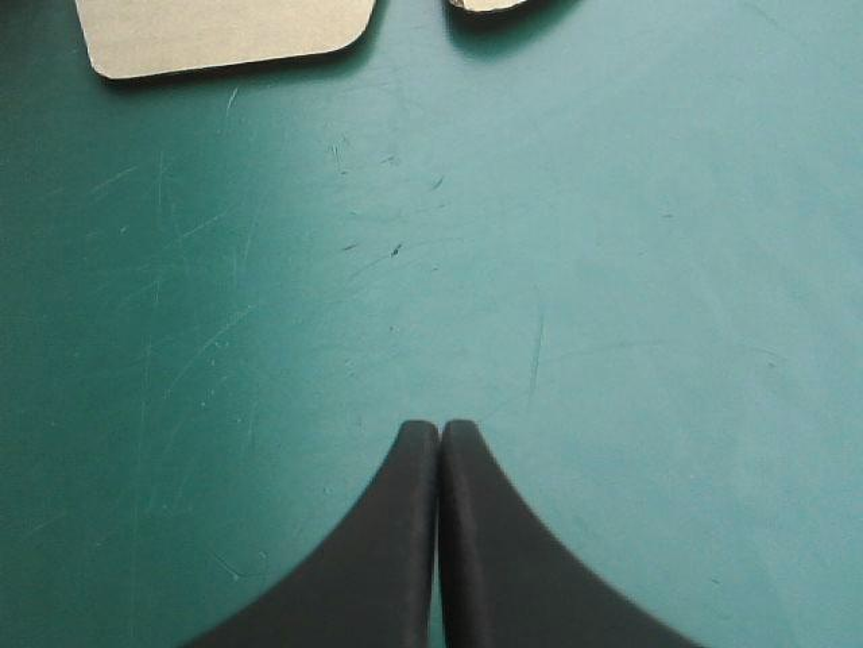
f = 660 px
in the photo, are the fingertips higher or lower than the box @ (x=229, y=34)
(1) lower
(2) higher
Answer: (1)
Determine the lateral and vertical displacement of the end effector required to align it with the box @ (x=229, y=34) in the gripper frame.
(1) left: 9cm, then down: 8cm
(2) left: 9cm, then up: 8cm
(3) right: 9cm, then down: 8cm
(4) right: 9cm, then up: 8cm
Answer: (2)
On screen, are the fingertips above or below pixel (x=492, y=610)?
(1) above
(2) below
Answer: (1)
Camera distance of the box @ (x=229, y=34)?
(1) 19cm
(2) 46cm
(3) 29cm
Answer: (3)
